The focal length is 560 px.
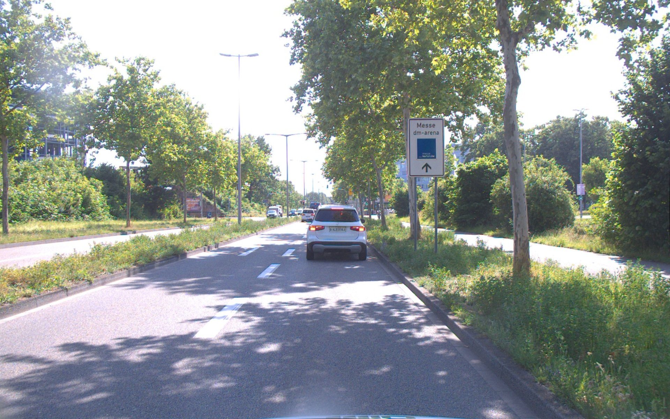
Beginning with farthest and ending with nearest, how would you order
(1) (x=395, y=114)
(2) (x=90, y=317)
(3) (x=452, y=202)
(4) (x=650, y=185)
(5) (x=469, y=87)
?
(3) (x=452, y=202)
(1) (x=395, y=114)
(5) (x=469, y=87)
(4) (x=650, y=185)
(2) (x=90, y=317)

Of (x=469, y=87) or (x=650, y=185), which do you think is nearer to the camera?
(x=650, y=185)

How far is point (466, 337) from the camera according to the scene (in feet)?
21.7

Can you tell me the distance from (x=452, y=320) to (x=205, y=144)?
167ft

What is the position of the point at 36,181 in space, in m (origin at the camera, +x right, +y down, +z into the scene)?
(-28.51, -2.20, 52.91)

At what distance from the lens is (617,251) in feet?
61.9

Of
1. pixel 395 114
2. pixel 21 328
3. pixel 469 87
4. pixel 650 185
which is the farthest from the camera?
pixel 395 114

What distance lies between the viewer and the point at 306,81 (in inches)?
921

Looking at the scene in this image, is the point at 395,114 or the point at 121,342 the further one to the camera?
the point at 395,114

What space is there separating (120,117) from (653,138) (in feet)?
108

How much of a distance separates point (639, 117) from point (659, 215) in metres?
2.95

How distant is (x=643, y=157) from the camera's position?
684 inches

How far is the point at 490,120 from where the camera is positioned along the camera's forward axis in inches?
1048

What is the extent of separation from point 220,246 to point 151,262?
829cm

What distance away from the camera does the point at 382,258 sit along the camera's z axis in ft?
57.2

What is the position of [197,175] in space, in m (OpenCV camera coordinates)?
(-14.74, -3.04, 58.12)

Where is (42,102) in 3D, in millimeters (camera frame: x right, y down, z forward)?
(-14433, -4786, 27305)

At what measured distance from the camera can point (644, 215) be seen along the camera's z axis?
17122 mm

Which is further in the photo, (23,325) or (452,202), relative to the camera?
(452,202)

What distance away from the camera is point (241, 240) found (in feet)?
91.0

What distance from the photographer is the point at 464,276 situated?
37.6 feet

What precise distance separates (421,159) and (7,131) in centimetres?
1919

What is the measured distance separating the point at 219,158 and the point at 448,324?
50788 millimetres
